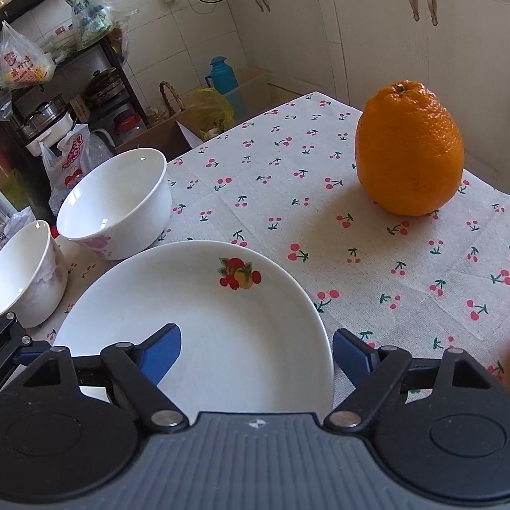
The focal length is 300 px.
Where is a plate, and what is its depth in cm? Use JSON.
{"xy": [254, 342], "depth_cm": 17.7}
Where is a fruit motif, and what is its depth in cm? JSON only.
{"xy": [236, 273], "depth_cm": 18.5}
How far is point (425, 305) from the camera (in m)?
0.16
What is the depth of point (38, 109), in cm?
95.0
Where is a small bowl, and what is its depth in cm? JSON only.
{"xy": [11, 291], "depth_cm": 23.9}
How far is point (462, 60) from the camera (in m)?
0.52
